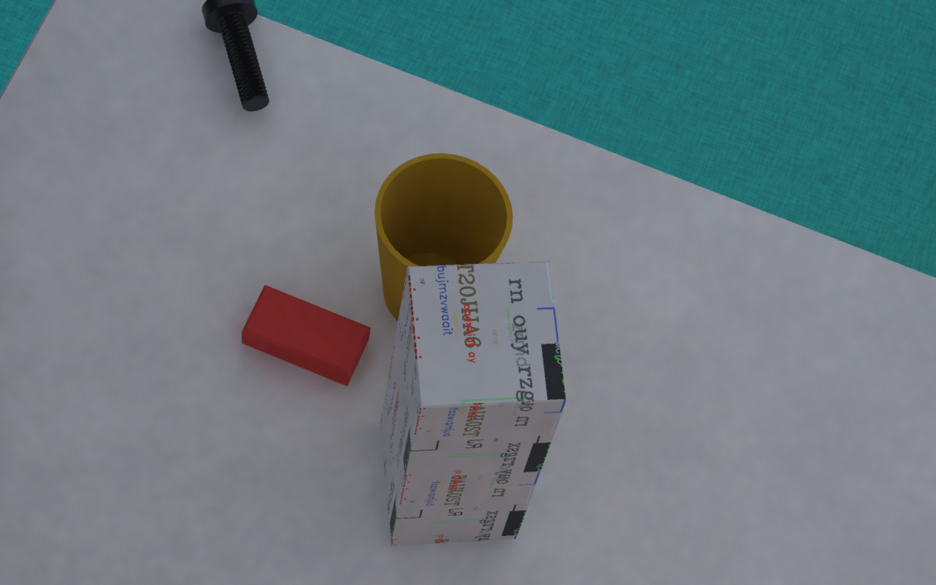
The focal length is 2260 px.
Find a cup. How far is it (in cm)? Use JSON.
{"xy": [438, 219], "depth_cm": 121.5}
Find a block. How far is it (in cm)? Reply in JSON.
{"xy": [306, 335], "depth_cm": 119.9}
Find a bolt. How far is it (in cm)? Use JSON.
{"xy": [239, 47], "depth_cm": 126.6}
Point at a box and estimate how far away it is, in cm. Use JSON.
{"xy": [470, 401], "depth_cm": 100.6}
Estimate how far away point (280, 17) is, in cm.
204.0
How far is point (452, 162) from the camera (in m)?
1.171
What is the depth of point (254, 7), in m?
1.279
